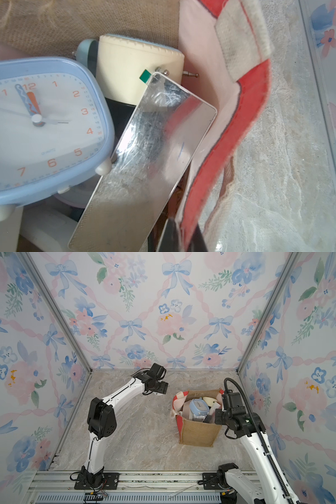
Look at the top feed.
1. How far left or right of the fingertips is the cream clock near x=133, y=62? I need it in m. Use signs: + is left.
0.050
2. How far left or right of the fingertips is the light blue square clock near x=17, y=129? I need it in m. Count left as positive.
0.116
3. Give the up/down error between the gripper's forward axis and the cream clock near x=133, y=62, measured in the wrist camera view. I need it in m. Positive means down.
-0.059
